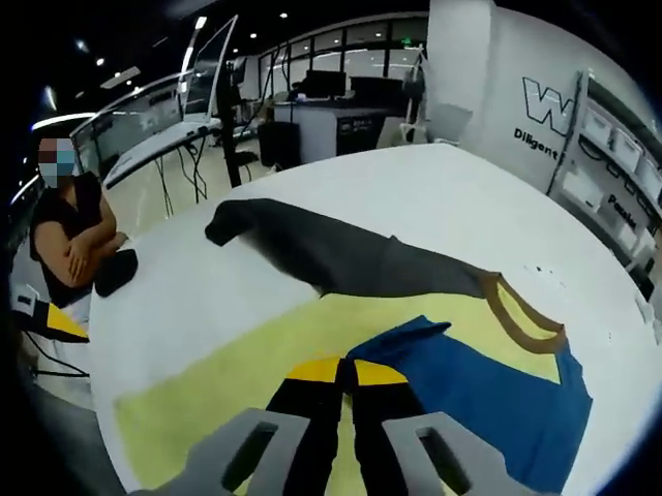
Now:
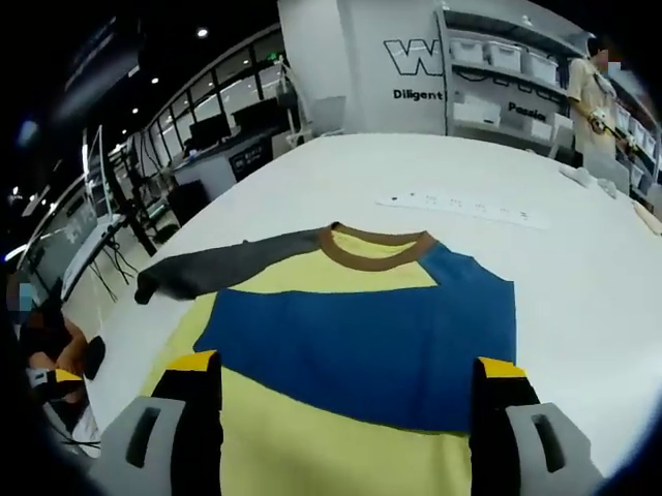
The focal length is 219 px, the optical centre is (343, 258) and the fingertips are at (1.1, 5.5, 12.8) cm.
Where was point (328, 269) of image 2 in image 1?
[481, 317]
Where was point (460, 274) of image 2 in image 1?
[572, 381]
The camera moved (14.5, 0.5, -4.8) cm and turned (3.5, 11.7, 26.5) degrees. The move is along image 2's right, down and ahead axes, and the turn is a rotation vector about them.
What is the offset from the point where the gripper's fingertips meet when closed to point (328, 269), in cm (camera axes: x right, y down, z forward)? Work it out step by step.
Same point in image 1: (481, 317)
Lens distortion: too large to triangulate
Depth ~ 24.2 cm
Right of the camera = (x - centre x) * depth / focal length = (328 - 343) * 24.2 / 219 = -1.7 cm
Down from the camera = (y - centre y) * depth / focal length = (269 - 258) * 24.2 / 219 = 1.2 cm
From the fingertips = (right, down, depth) - fingertips = (-1.7, 1.2, 24.2) - (1.1, 5.5, 12.8) = (-2.8, -4.3, 11.4) cm
If I closed now, would that point be between the fingertips? no
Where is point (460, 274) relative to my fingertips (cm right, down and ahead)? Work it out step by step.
Same point in image 1: (572, 381)
Lens distortion: too large to triangulate
Depth ~ 20.2 cm
Right of the camera ~ 12.1 cm
Down from the camera ~ 1.6 cm
From the fingertips = (right, down, depth) - fingertips = (12.1, 1.6, 20.2) - (1.1, 5.5, 12.8) = (11.0, -3.9, 7.4) cm
If I closed now, would that point be between the fingertips? no
